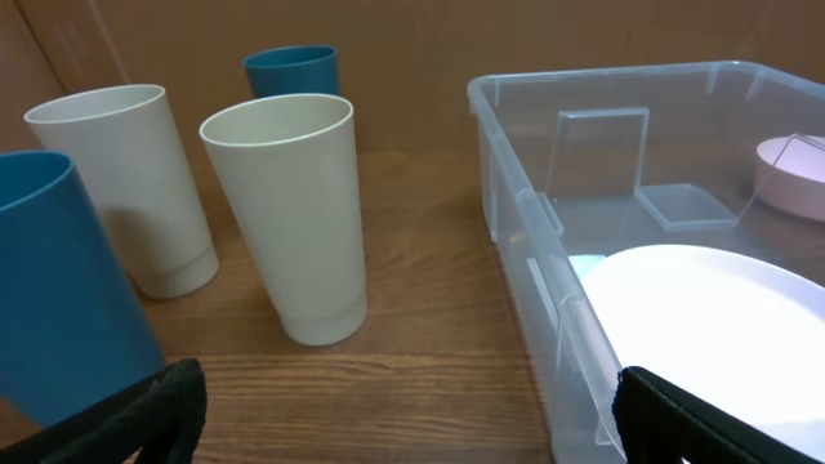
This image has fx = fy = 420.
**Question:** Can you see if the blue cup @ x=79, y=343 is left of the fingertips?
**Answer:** yes

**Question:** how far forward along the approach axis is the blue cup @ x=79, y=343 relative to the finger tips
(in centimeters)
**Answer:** about 9.9 centimetres

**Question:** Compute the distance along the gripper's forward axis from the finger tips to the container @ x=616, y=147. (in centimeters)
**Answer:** about 35.5 centimetres

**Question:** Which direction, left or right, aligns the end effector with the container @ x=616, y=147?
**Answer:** right

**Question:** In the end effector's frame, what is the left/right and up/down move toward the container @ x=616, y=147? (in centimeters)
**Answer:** right 20.9 centimetres; down 3.8 centimetres

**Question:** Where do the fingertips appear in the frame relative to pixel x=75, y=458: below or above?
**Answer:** above

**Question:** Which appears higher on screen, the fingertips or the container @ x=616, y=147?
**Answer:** the container @ x=616, y=147

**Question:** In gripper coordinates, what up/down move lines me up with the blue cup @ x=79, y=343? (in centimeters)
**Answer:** down 7.6 centimetres

